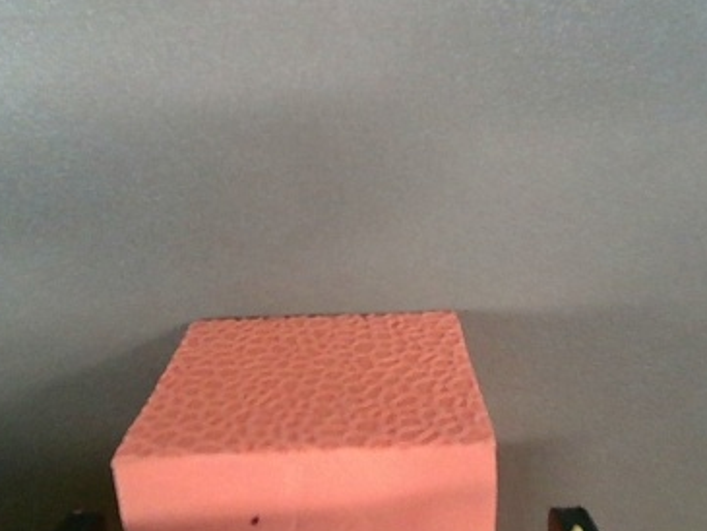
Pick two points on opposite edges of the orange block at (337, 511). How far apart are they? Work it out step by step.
Actual size ~ 5.8 cm
Opposite edges: (121, 511), (494, 511)
Apparent size = 494 - 121 = 373 px
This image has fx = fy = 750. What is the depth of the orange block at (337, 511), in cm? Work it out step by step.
Distance from the camera = focal length * actual size / apparent size = 750 * 5.8 / 373 = 11.7 cm
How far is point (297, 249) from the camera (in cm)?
16.5
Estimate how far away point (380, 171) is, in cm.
16.1
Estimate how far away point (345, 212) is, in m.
0.163
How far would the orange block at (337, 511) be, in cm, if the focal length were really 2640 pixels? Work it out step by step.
Distance from the camera = focal length * actual size / apparent size = 2640 * 5.8 / 373 = 41.1 cm
